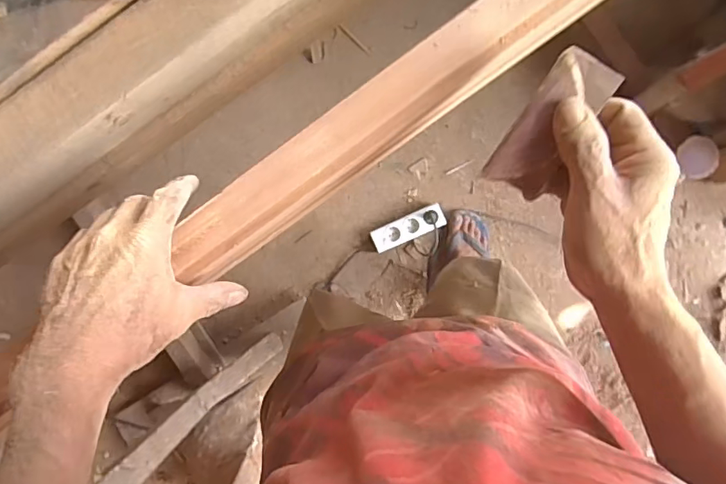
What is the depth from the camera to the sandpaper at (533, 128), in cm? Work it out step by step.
Edge pixels: (601, 62), (516, 189)
Physical size parallel to the image plane ~ 10.2 cm
Size in pixels = sqrt((601 - 516)**2 + (189 - 62)**2) = 153 px
Focal length ~ 510 px
Depth = focal length * physical size / size in pixels = 510 * 10.2 / 153 = 34.0 cm
